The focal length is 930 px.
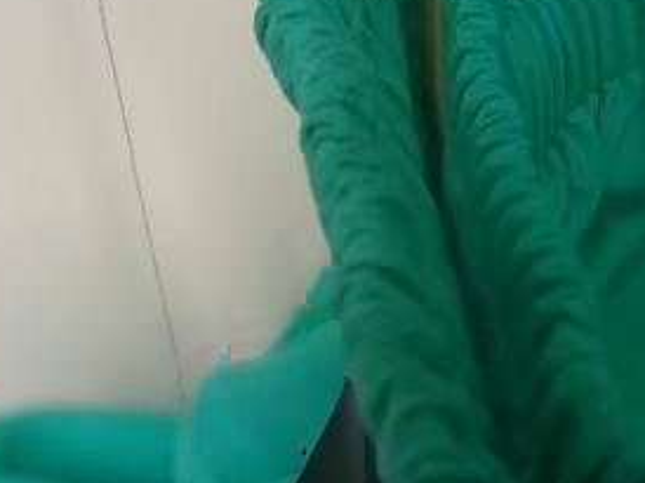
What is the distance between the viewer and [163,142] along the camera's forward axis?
0.653 feet

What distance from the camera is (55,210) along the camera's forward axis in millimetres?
217

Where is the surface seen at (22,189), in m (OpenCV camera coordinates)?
(-0.071, -0.012, 0.226)

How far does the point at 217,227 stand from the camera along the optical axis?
0.186 meters

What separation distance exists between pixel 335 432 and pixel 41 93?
179 mm

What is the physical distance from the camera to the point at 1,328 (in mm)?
223

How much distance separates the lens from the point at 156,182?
7.81 inches

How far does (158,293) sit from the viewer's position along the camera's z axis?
0.630ft

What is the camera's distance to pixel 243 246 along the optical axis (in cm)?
18.1

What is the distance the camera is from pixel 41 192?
22.1 centimetres

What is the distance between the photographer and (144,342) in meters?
0.192

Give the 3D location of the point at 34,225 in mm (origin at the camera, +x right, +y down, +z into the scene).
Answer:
(-67, -4, 221)

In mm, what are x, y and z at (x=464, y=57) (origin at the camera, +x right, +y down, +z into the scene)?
(13, -17, 84)
